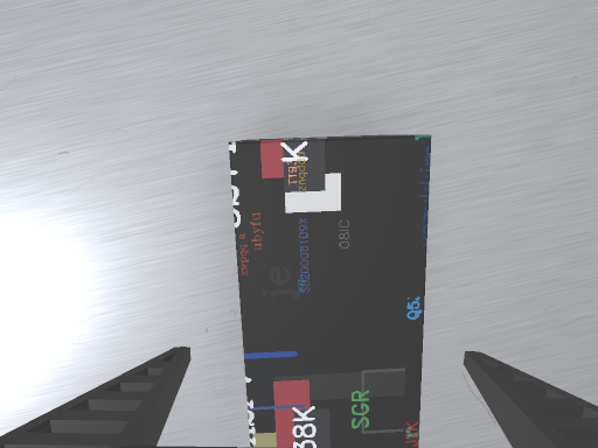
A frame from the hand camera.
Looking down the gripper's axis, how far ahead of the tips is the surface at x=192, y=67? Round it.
8 cm

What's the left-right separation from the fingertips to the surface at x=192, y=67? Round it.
left 6 cm

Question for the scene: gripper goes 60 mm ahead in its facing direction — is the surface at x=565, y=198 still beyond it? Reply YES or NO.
YES

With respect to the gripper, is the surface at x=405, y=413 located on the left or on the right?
right

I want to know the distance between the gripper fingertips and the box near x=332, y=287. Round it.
2 cm

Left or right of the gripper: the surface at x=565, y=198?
right

